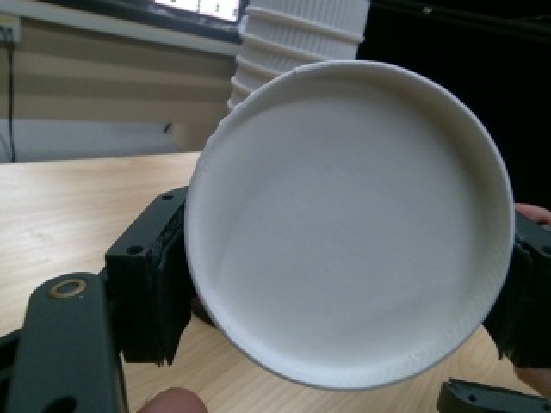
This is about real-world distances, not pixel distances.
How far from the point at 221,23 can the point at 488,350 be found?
2.13m

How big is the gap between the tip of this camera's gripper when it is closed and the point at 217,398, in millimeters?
182

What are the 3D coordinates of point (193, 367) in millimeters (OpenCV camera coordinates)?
(-55, 109, 254)

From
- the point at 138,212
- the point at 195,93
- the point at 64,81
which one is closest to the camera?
the point at 138,212

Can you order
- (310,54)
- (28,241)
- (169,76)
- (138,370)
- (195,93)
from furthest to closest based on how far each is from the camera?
(195,93) → (169,76) → (28,241) → (138,370) → (310,54)

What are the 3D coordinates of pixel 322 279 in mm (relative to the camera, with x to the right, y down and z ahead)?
(11, 16, 84)

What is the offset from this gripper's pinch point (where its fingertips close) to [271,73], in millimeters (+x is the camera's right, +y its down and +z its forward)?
(-15, -83, 115)

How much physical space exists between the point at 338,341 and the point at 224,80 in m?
1.98

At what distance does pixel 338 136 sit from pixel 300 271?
0.101ft

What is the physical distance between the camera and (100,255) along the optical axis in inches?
13.03

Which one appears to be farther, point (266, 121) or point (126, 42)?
point (126, 42)

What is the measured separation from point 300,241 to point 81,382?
0.160 ft

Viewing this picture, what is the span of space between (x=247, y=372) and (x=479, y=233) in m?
0.22

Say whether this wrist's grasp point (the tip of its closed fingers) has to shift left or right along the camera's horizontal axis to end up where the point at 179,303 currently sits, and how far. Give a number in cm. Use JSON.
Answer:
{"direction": "left", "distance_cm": 3.5}

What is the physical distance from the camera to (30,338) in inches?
2.29

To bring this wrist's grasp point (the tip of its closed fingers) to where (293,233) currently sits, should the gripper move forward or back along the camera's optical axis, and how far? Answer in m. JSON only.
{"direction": "back", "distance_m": 0.028}

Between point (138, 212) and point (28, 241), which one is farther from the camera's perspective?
point (138, 212)

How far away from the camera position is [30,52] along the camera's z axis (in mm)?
1287

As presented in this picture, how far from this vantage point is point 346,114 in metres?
0.08

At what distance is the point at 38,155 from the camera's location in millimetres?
1876

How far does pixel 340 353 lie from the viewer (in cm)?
8.1

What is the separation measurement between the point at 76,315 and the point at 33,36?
1558 mm

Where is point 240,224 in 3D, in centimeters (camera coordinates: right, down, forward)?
(-0.8, 0.4, 8.3)

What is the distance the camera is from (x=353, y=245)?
8.3cm

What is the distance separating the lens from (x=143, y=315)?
75mm

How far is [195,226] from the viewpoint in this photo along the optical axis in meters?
0.08

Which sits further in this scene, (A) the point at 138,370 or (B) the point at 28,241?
(B) the point at 28,241
